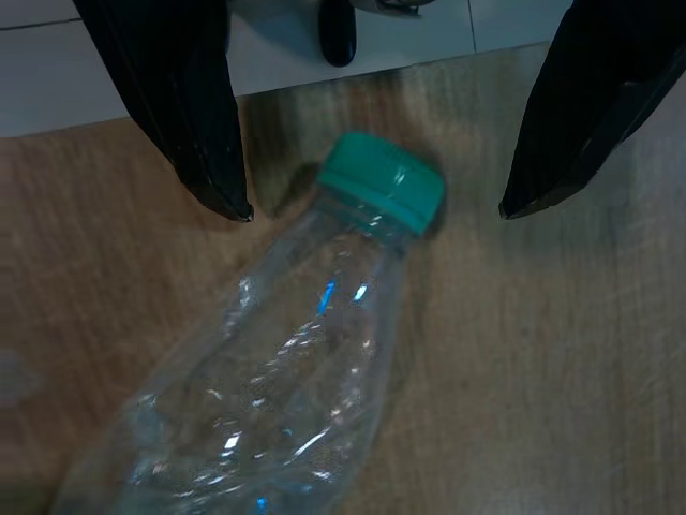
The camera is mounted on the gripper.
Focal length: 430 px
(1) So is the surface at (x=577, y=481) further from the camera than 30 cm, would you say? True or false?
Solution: false
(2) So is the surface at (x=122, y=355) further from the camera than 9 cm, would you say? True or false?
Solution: true
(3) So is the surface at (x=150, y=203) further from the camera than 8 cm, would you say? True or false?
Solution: true
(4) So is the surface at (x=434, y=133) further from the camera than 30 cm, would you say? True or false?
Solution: false
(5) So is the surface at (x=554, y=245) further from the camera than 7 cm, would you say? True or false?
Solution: true
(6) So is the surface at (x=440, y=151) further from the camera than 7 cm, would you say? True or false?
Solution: true
